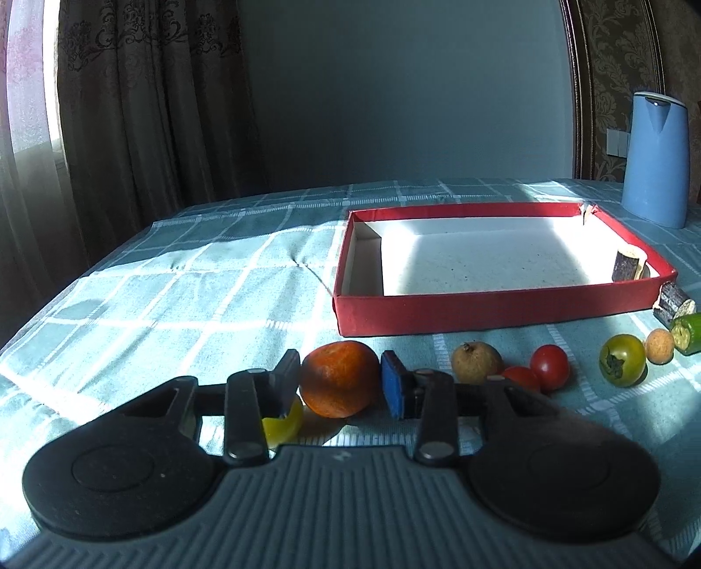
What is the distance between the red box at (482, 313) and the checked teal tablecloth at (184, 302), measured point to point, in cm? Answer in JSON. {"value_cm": 26.6}
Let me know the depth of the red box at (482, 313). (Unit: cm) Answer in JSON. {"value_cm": 20.5}
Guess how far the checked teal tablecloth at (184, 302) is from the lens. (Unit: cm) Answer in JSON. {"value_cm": 29.6}
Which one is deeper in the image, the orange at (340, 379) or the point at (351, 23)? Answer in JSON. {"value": "point at (351, 23)"}
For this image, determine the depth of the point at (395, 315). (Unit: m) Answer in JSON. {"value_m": 0.212}
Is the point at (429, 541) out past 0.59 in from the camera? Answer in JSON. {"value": true}
